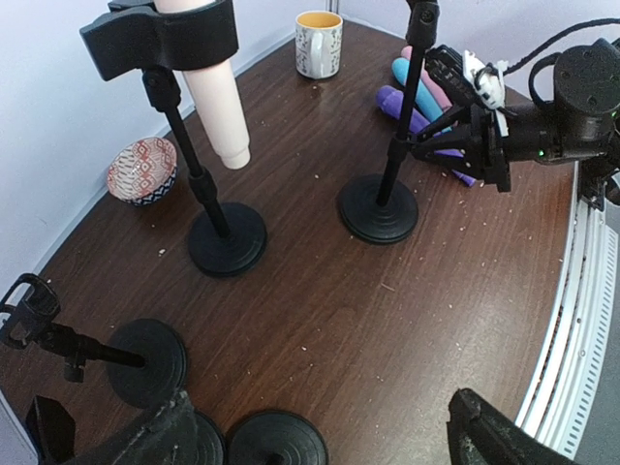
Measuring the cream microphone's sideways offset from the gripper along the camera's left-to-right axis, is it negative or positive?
negative

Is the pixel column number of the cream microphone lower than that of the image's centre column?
yes

